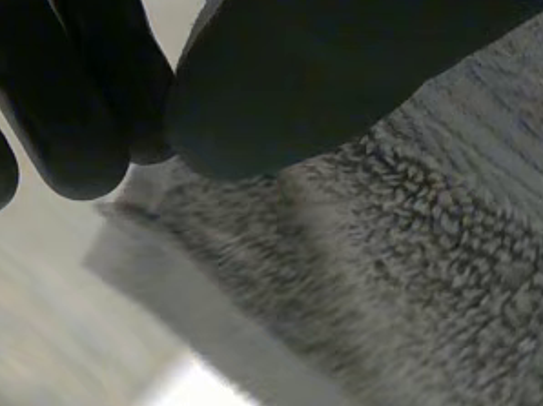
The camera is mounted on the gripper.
Q: distance between the point at (40, 390) and the point at (30, 186)? Answer in centimetres.
Answer: Approximately 21.6 cm
the depth at the point at (79, 274)? Answer in centimetres.
Answer: Approximately 70.1 cm
Is the point at (40, 390) out past 100 cm from the camera? Write 1 for yes and 0 for no.
Answer: 0
How far from the camera would you say the point at (37, 319) is? Answer in centimetres.
Answer: Approximately 69.7 cm
